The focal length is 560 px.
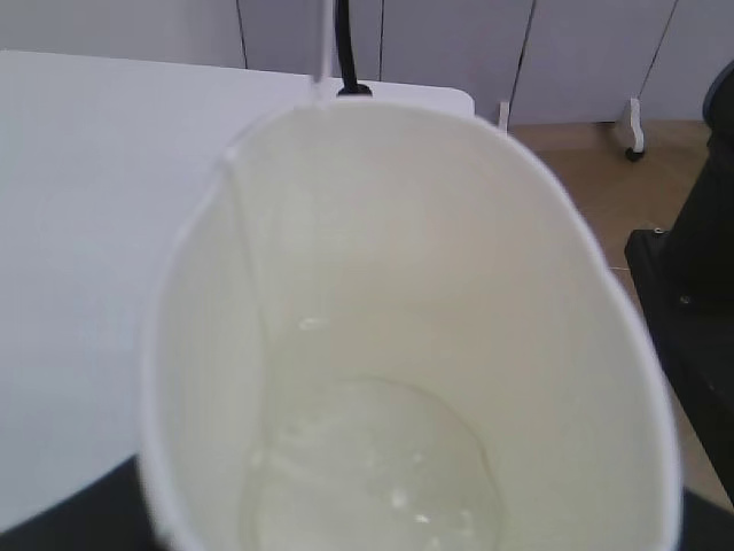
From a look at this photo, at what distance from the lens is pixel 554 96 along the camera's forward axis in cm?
195.1

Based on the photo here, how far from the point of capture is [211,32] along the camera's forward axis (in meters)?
1.320

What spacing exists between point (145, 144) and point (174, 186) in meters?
0.081

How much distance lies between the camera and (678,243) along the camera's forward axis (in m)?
0.420

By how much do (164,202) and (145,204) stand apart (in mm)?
16

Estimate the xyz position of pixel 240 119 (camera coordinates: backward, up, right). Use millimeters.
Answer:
(-595, 144, -134)

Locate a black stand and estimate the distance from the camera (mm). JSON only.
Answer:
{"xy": [700, 300], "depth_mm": 420}

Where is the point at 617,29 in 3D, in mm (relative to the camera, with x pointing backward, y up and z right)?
(-1792, 715, 787)

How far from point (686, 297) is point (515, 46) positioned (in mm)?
1528

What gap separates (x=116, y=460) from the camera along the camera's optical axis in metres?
0.334

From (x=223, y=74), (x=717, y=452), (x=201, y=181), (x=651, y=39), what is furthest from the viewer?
(x=651, y=39)

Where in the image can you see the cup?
(549, 288)

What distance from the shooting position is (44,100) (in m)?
0.616

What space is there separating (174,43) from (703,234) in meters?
1.081

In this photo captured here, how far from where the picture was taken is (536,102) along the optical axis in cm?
195.5

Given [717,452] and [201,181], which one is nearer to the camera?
[717,452]

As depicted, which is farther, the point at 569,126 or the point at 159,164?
the point at 569,126

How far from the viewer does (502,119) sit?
76.16 inches

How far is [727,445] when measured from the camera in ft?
1.191
